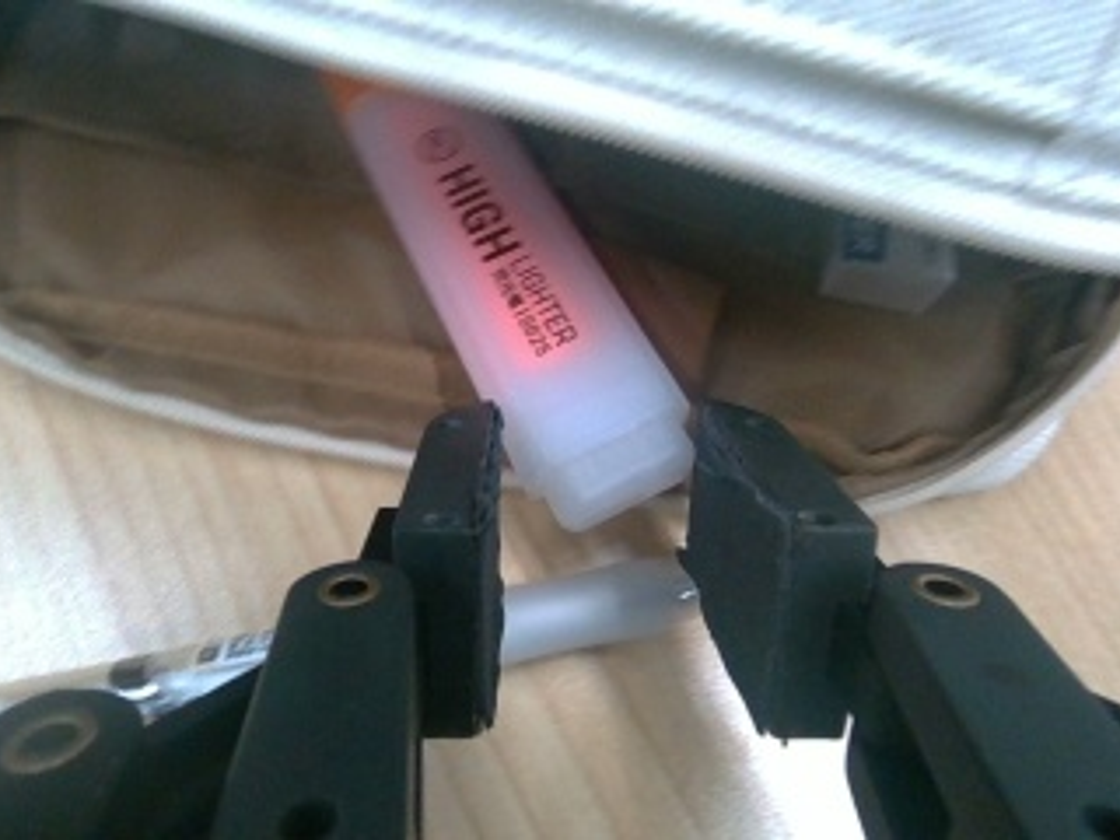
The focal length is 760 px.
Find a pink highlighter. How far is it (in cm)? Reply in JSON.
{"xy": [526, 299], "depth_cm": 9.9}
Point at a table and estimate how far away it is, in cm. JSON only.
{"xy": [1, 509], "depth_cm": 12.6}
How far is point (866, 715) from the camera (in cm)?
7.1
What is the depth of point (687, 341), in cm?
12.9
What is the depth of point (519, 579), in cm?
12.1
